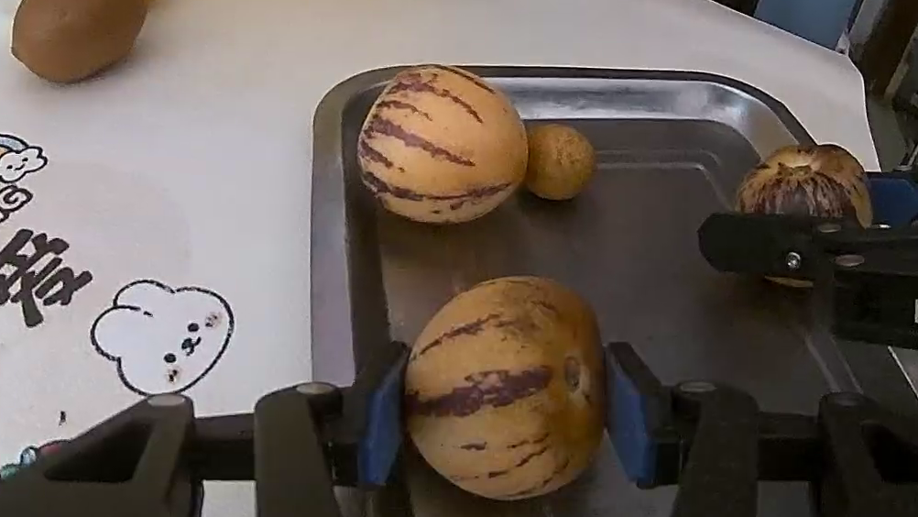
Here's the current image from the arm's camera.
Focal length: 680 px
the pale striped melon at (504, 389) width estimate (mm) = 39
